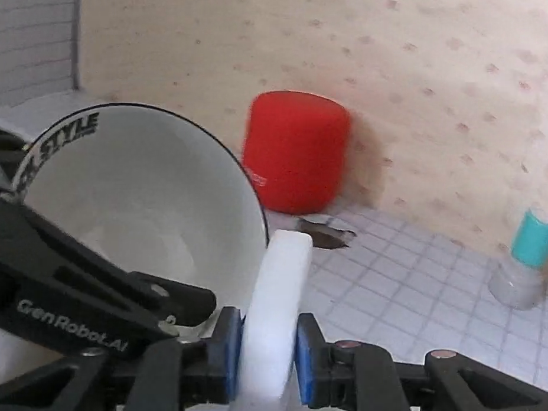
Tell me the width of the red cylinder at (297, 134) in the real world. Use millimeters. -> 75 mm
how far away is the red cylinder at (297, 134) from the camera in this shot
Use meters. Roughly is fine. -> 0.30 m
